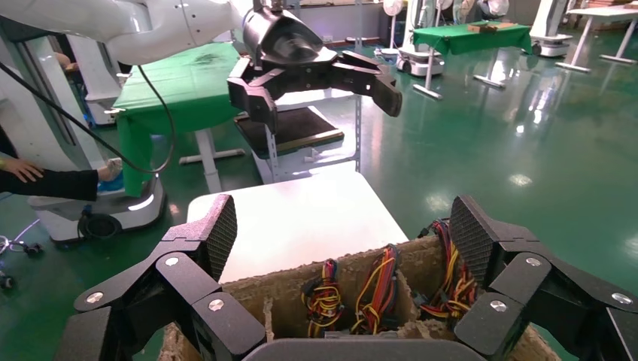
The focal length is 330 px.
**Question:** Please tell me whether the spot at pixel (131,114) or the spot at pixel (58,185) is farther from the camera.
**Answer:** the spot at pixel (58,185)

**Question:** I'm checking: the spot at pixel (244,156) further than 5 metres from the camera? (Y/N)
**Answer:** N

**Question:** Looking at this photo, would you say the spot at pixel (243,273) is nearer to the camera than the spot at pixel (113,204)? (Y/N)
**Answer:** Y

